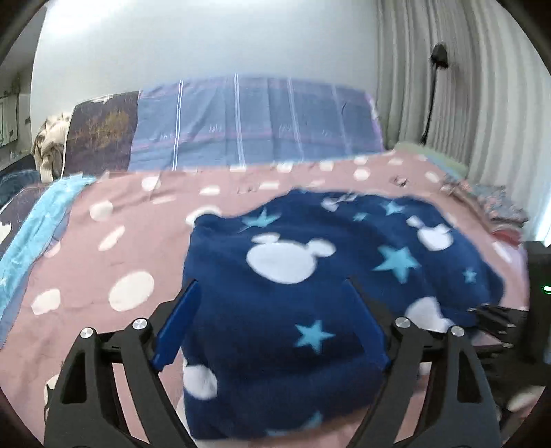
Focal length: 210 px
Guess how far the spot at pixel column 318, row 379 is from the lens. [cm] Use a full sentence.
Measured from the camera, the spot at pixel column 318, row 379 is 10.7 centimeters away.

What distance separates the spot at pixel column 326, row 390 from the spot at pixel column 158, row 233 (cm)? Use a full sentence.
The distance from the spot at pixel column 326, row 390 to the spot at pixel column 158, row 233 is 33.0 centimeters.

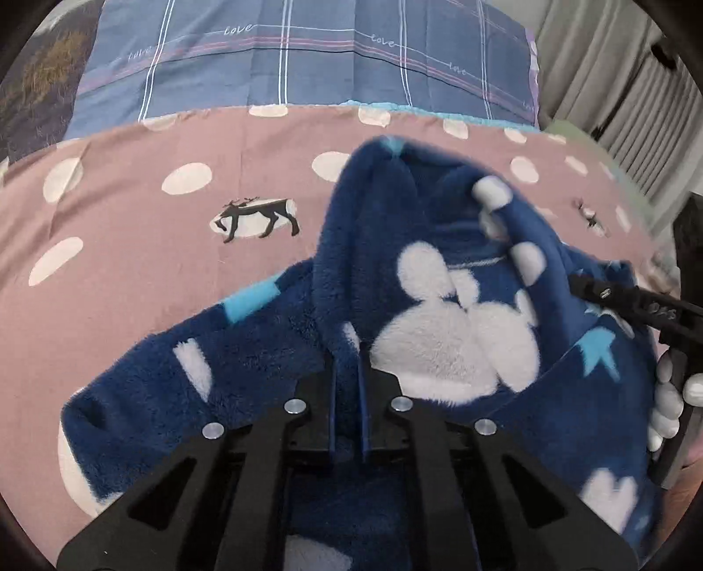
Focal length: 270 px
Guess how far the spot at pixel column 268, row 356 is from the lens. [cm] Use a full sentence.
Measured from the camera, the spot at pixel column 268, row 356 is 10.9 centimeters away.

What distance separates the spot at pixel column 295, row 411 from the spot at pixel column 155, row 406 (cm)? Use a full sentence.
The distance from the spot at pixel column 295, row 411 to the spot at pixel column 155, row 406 is 7.5 centimeters.

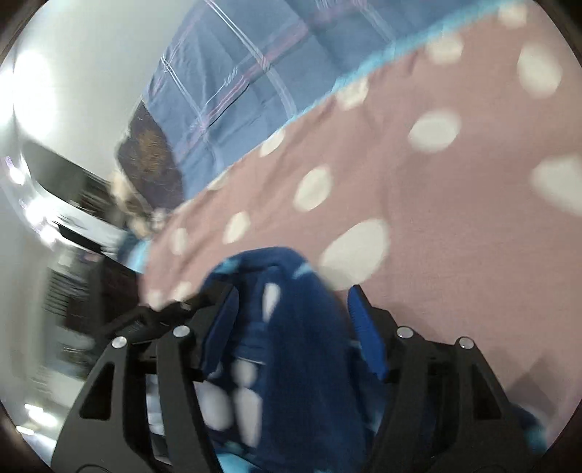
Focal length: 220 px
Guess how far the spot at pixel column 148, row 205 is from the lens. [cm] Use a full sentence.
Measured from the camera, the spot at pixel column 148, row 205 is 104.1 centimeters away.

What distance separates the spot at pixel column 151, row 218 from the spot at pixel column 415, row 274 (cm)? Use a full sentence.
The distance from the spot at pixel column 151, row 218 to the spot at pixel column 415, row 274 is 130.6 centimeters.

